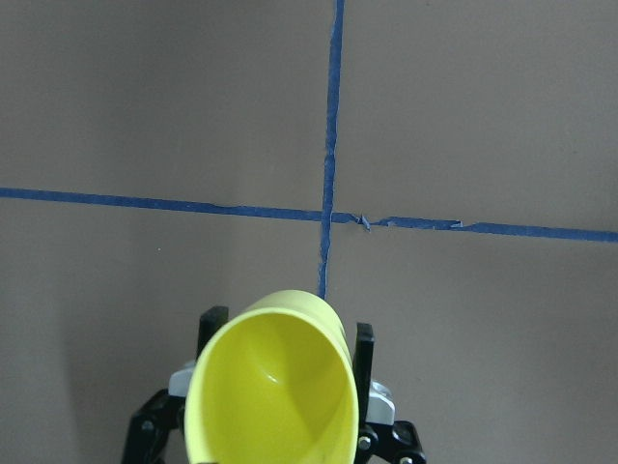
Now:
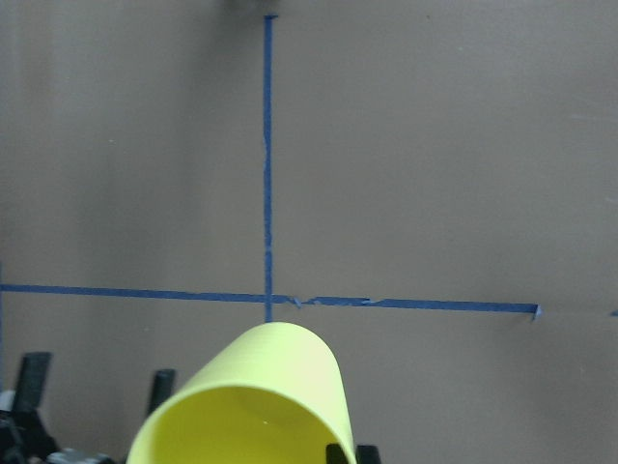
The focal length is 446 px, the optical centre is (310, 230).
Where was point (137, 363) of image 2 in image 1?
[148, 291]
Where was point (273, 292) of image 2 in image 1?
[334, 209]
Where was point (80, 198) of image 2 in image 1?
[51, 64]
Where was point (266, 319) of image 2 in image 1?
[322, 242]
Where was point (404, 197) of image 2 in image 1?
[525, 91]
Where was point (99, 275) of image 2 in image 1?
[88, 177]
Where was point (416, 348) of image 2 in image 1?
[509, 282]
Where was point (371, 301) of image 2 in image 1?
[461, 224]
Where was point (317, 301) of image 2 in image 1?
[391, 222]
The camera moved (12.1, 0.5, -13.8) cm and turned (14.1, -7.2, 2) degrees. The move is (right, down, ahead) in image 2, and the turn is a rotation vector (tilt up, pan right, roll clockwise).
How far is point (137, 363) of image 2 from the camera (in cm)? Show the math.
Match in image 1: (148, 291)
Lens distortion: small
Corrected for the turn = (148, 291) rotated by (-14.1, 7.2, -2) degrees = (205, 410)
Parallax in x = 205 - 137 = 68 px
Pixels from centre = 205 - 310 = -105 px
Depth = (focal length * move right - pixels from centre * move ahead) / parallax = (446 * 12.1 - (-105) * (-13.8)) / 68 = (5396.6 - 1449) / 68 = 3947.6 / 68 = 58.1 cm
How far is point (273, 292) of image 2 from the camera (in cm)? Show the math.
Match in image 1: (334, 209)
Lens distortion: small
Corrected for the turn = (334, 209) rotated by (-14.1, 7.2, -2) degrees = (393, 319)
Parallax in x = 393 - 273 = 120 px
Pixels from centre = 393 - 310 = 83 px
Depth = (focal length * move right - pixels from centre * move ahead) / parallax = (446 * 12.1 - 83 * (-13.8)) / 120 = (5396.6 - (-1145.4)) / 120 = 6542 / 120 = 54.5 cm
